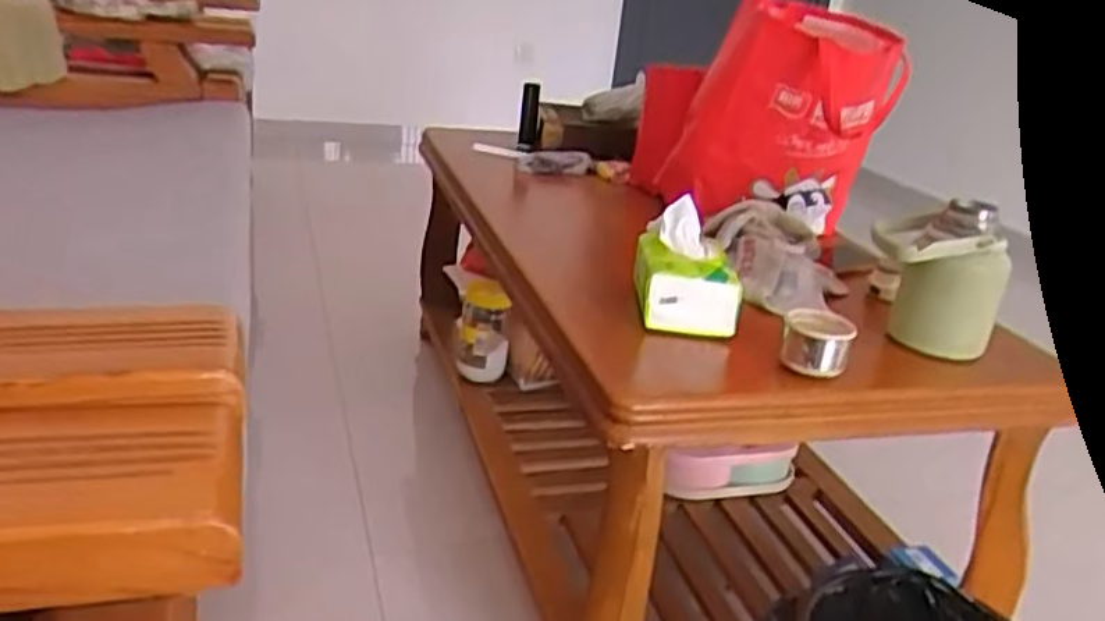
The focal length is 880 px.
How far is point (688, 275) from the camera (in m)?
0.888
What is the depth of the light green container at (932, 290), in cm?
93.9
